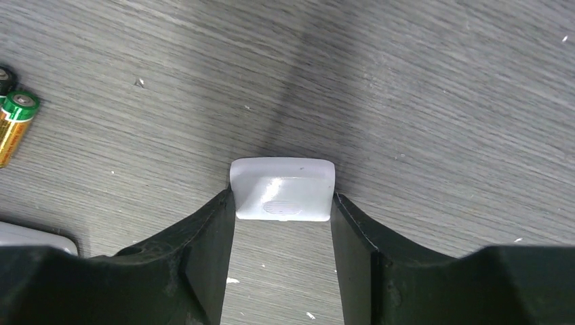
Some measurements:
> Give the lateral move that would center the gripper on the green-yellow battery at (20, 106).
[A] 106 mm left
[B] 106 mm right
A
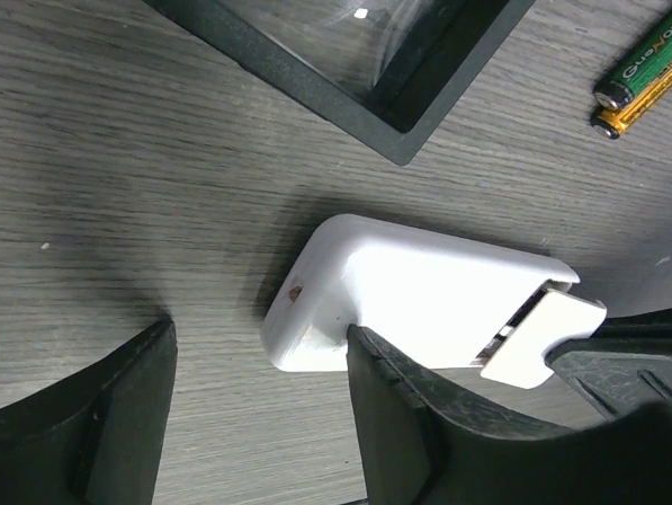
> Give the lateral move that would center the gripper on the green-yellow battery at (624, 83).
[A] 111 mm left
[B] 111 mm right
B
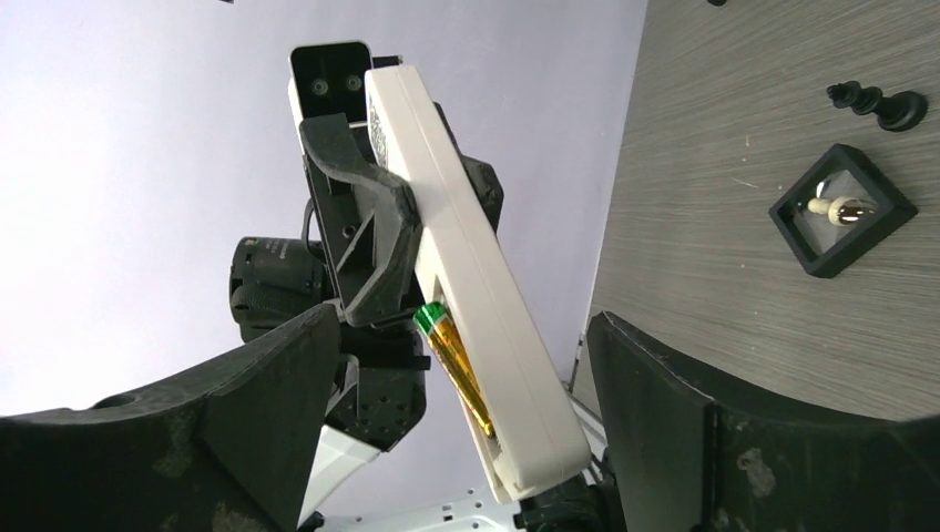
> Give the lateral move that would center the gripper on the black pawn at (899, 110).
[A] 277 mm right
[B] 277 mm left
A
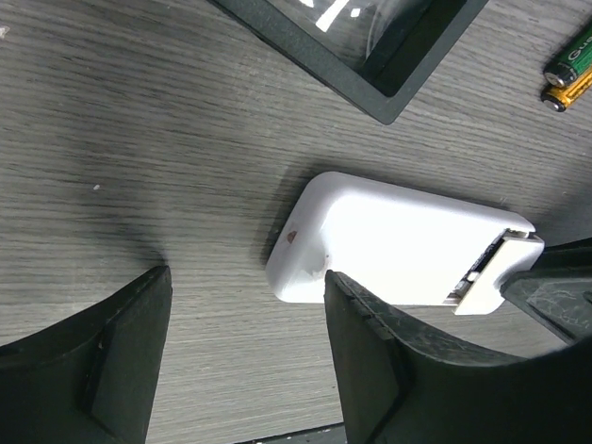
> Give the lateral move that would center the gripper on the green-yellow battery at (579, 56).
[A] 122 mm right
[B] 122 mm left
A
